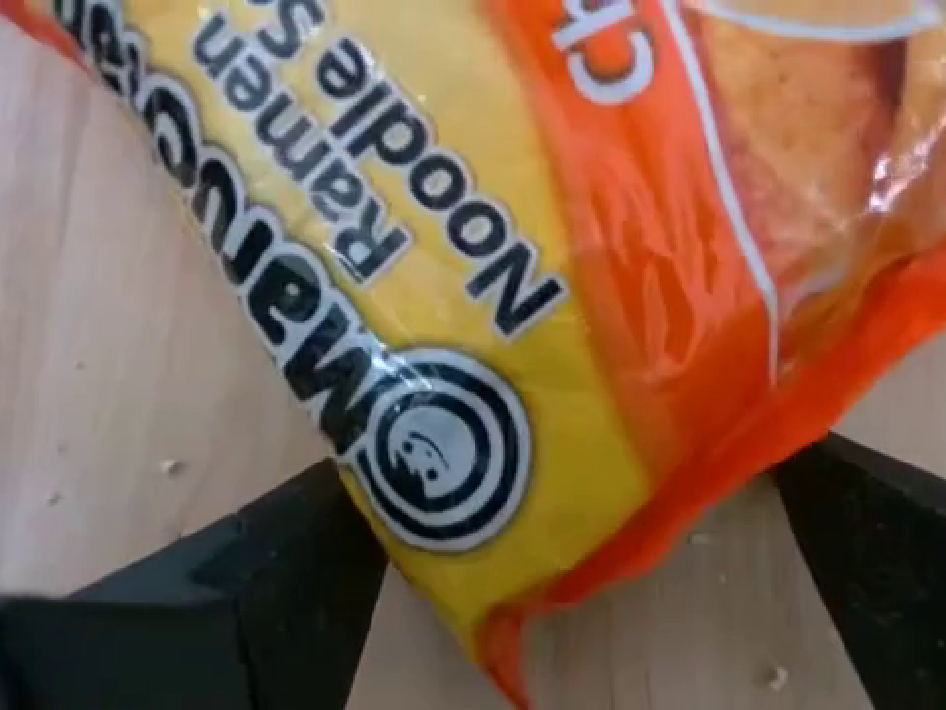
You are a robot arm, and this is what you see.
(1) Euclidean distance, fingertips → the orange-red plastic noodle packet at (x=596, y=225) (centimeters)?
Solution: 5.0
